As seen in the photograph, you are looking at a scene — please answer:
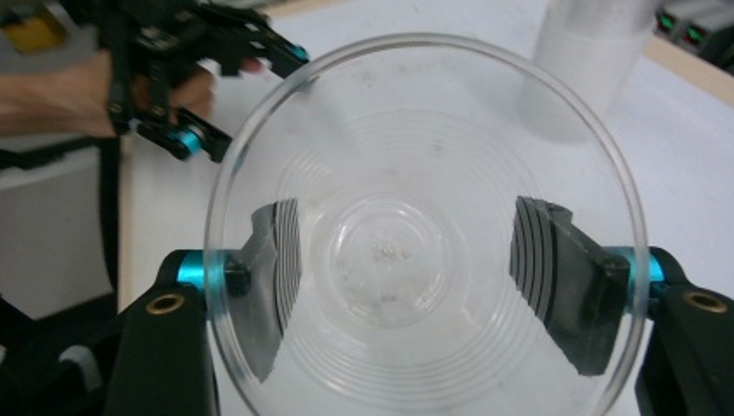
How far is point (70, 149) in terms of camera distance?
144.0 centimetres

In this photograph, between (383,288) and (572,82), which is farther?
(572,82)

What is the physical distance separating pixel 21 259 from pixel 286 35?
1249 mm

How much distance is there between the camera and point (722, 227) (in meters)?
0.251

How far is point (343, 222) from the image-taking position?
126mm

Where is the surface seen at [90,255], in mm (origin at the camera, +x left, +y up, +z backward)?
(845, -148, -1144)

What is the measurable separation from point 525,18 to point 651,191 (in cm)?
26.8

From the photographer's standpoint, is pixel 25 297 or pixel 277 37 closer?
pixel 277 37

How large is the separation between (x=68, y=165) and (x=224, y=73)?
150.1 centimetres

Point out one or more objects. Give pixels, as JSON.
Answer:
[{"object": "clear cup", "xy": [424, 234]}]

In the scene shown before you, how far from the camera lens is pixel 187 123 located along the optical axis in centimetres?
22.4

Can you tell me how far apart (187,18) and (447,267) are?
0.250m

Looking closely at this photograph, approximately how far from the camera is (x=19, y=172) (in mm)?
1392

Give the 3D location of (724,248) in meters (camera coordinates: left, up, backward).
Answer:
(-0.232, -0.027, -0.242)

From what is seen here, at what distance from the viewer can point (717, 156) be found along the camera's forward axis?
28.8cm

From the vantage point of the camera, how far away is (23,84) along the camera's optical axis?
10.49 inches

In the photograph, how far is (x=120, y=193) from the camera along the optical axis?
321mm

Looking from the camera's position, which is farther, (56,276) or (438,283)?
(56,276)
